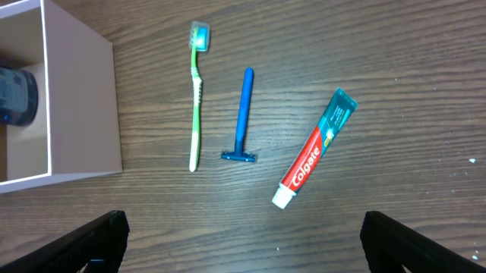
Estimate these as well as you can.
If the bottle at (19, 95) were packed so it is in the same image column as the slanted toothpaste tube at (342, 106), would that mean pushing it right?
yes

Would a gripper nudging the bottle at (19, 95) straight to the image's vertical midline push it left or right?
right

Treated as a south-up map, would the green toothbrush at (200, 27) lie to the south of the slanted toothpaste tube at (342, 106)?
yes

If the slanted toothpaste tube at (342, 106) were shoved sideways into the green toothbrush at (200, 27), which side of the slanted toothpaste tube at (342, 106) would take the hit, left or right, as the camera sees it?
left

